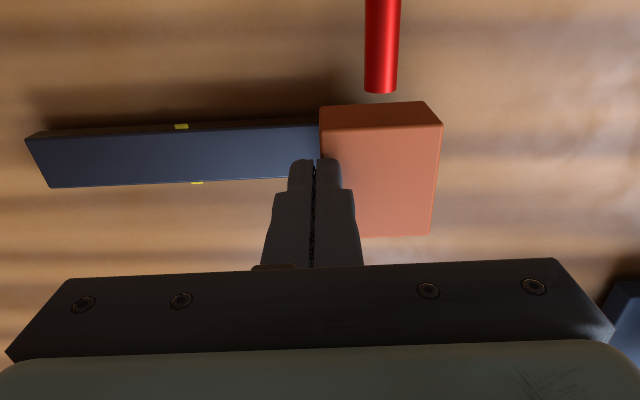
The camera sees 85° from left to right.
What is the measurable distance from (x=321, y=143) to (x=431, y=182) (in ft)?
0.184

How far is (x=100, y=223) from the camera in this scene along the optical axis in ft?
0.865

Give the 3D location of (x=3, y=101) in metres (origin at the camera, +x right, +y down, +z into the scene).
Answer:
(-0.195, -0.061, 0.215)

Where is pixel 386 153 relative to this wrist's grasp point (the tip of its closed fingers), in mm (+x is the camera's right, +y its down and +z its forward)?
(32, -11, -5)

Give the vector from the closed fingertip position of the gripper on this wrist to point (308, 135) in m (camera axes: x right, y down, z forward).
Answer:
(-0.005, -0.027, 0.040)

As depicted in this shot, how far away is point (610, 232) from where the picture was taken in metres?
0.266

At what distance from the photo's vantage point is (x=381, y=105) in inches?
6.96

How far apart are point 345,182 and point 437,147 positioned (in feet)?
0.146

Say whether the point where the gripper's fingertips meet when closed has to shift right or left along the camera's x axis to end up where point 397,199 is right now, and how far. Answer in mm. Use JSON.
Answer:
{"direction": "right", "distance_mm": 40}

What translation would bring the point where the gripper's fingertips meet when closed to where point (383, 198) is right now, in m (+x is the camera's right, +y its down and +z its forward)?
(0.033, 0.010, 0.007)

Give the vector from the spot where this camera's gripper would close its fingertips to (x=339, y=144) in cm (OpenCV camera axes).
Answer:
(1.0, -1.4, -0.8)

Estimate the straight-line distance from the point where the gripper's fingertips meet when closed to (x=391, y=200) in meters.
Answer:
0.039

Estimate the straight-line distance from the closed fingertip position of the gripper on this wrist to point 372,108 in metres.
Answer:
0.046

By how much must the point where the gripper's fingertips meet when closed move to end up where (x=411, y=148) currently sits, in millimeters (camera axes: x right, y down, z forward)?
(43, -13, -7)

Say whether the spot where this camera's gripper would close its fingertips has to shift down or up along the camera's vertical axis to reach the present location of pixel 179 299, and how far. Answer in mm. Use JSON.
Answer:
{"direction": "down", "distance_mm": 31}

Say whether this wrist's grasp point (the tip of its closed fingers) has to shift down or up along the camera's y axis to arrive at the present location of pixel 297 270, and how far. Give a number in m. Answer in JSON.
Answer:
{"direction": "down", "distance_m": 0.026}

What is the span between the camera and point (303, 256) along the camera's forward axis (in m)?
0.101

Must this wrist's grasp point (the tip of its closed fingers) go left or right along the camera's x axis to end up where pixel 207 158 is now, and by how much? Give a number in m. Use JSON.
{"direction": "left", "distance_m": 0.067}

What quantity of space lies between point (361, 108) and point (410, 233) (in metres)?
0.069

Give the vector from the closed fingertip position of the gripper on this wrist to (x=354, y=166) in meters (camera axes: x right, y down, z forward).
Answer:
(0.018, -0.005, -0.002)
